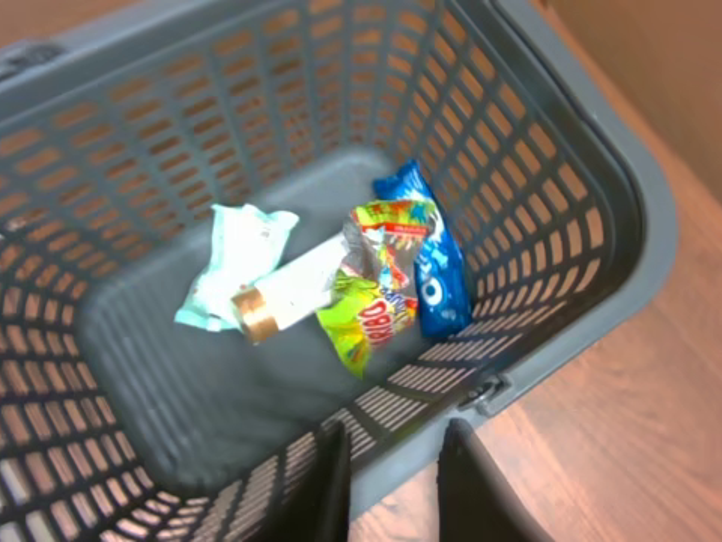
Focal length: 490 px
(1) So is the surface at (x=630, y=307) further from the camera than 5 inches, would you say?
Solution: yes
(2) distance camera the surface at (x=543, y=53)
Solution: About 11.5 inches from the camera.
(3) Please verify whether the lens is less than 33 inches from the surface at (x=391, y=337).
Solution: yes
